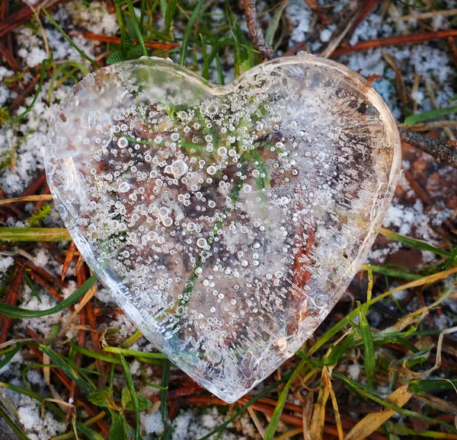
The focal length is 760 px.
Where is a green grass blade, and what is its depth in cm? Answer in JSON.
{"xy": [367, 345], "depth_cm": 17.3}
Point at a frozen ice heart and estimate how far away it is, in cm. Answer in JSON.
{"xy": [225, 202], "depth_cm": 17.1}
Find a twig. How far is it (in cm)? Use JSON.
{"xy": [118, 40], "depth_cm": 19.4}
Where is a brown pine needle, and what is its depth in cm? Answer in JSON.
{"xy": [68, 259], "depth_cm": 18.5}
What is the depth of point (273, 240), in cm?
17.2
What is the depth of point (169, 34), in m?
0.189
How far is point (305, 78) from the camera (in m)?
0.170
